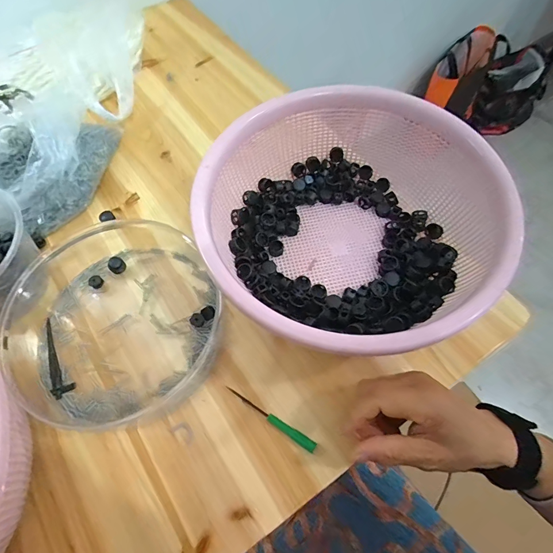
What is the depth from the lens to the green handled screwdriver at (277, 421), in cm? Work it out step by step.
Opposite edges: (227, 387), (316, 449)
True size across the view ≈ 9.9 cm
Size in the image = sqrt((316 - 227)^2 + (449 - 387)^2) = 108 px
Focal length ≈ 360 px
Depth = focal length * true size / size in the image = 360 * 9.9 / 108 = 33.0 cm
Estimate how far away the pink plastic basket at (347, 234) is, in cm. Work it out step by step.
Opposite edges: (190, 219), (523, 219)
True size across the view ≈ 33.1 cm
Size in the image = 523 - 190 = 333 px
Depth = focal length * true size / size in the image = 360 * 33.1 / 333 = 35.8 cm
